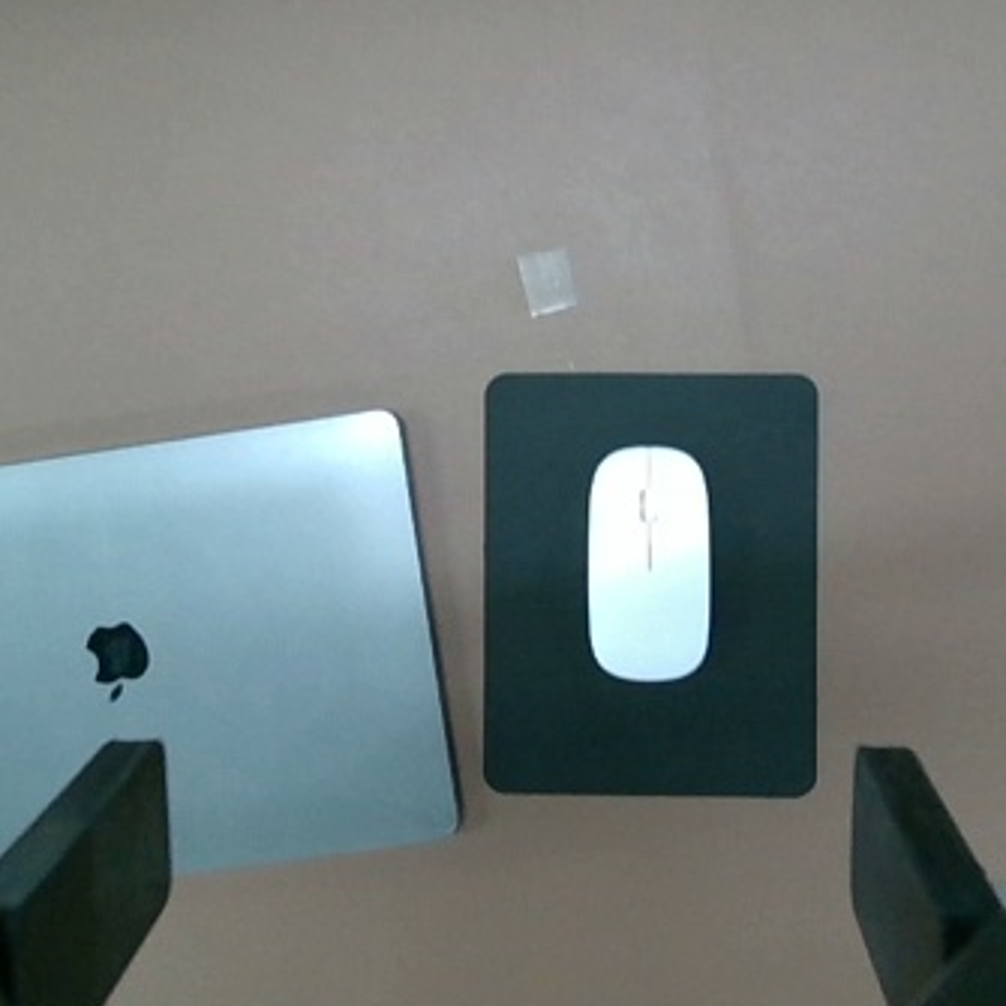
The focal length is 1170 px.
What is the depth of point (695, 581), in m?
0.565
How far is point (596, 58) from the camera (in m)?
0.581
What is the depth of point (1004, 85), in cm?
57.5
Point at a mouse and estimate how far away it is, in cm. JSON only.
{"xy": [647, 487], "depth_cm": 57.2}
